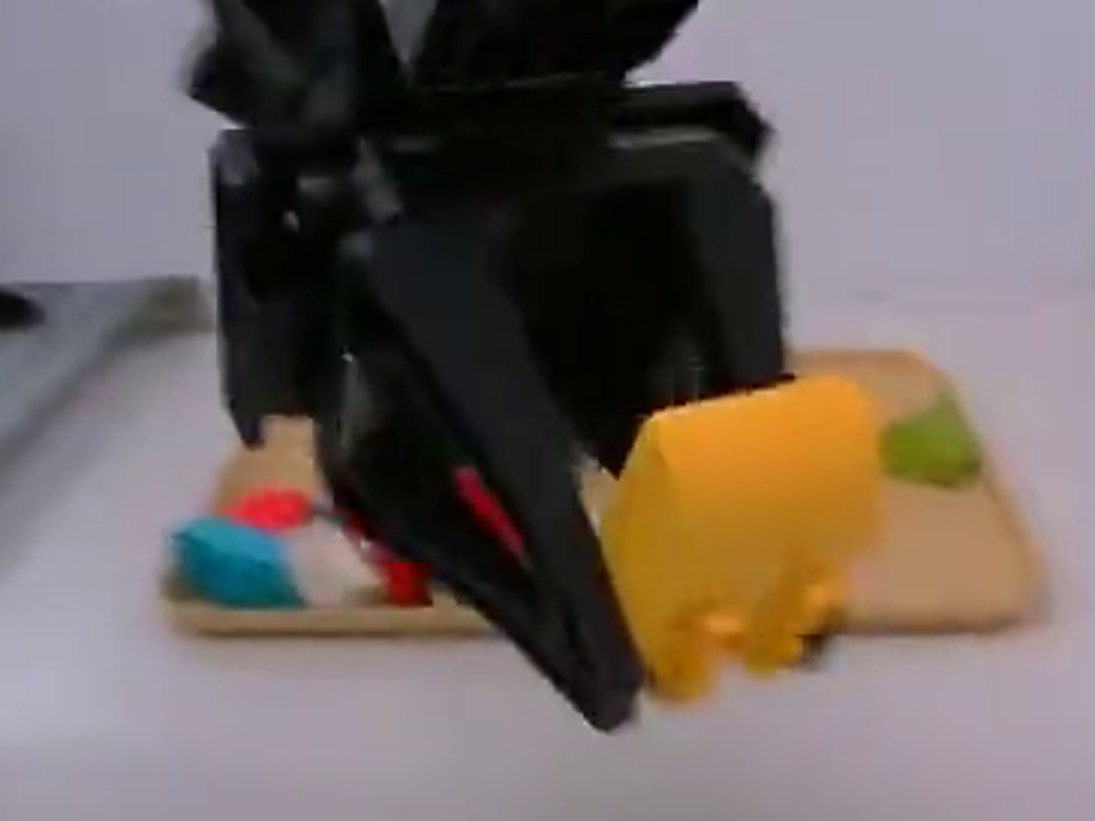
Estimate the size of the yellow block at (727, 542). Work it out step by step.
Real size ≈ 3.7 cm
Opposite edges: (612, 571), (878, 505)
Size in pixels = √((878 - 612)² + (571 - 505)²) = 274 px
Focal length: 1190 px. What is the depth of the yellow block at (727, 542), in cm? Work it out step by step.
Distance = focal length × real size / size in pixels = 1190 × 3.7 / 274 = 16.1 cm
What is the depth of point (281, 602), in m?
0.496
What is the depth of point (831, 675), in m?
0.452
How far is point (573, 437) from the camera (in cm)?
23.5
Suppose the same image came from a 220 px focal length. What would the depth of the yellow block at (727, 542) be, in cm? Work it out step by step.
Distance = focal length × real size / size in pixels = 220 × 3.7 / 274 = 3.0 cm
